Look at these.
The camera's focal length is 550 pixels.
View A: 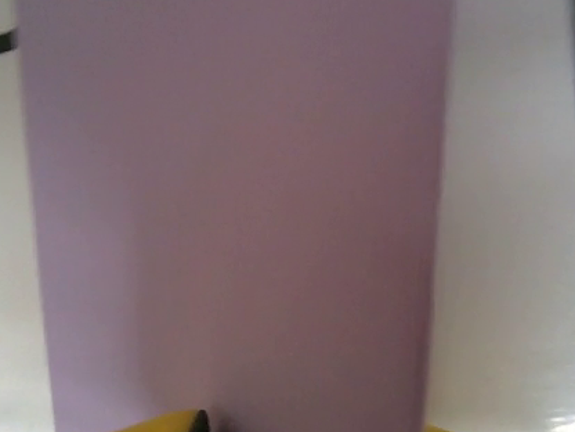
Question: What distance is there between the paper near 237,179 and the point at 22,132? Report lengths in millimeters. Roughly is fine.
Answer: 50mm

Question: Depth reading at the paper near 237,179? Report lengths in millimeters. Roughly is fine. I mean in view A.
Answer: 105mm

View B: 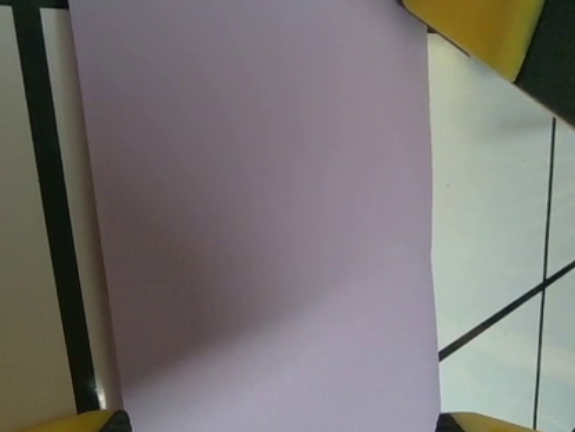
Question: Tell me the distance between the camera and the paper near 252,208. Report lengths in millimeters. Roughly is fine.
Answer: 112mm

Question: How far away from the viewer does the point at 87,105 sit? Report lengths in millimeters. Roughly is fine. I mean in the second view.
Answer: 85mm

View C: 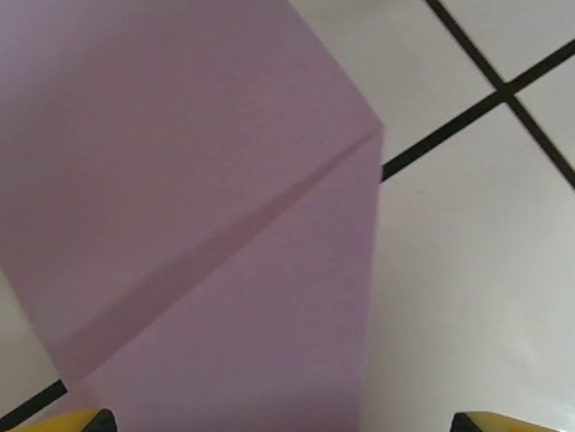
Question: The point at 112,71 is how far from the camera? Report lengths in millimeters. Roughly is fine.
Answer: 155mm

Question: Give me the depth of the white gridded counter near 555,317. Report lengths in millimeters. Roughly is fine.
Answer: 141mm

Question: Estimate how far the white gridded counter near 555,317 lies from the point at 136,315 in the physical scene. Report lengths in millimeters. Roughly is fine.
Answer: 108mm

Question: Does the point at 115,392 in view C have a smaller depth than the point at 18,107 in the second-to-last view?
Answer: no

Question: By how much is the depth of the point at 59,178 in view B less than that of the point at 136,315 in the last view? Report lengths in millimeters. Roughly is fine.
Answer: 57mm

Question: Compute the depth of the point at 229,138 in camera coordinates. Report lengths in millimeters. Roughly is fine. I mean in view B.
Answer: 106mm

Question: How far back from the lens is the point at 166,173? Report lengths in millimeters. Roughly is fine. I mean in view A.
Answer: 109mm

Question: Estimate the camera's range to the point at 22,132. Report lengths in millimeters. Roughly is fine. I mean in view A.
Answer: 117mm

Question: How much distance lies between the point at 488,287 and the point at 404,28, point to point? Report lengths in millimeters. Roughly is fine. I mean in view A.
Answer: 48mm

